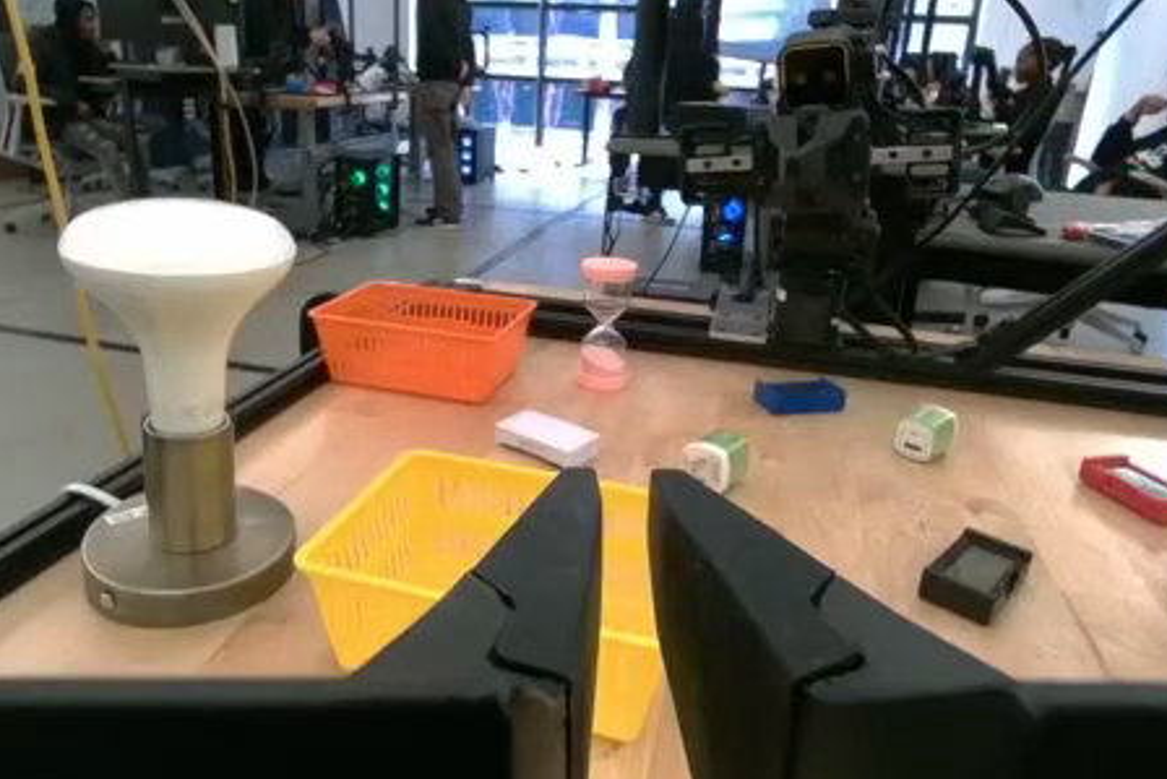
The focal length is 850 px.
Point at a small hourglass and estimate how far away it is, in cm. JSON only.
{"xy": [608, 272], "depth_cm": 65.0}
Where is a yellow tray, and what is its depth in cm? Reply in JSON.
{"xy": [399, 545], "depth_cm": 40.7}
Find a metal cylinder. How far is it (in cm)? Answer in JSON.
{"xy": [186, 459], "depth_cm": 38.0}
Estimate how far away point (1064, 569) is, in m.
0.450
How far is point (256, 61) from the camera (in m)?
3.956
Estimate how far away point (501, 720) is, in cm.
3.5
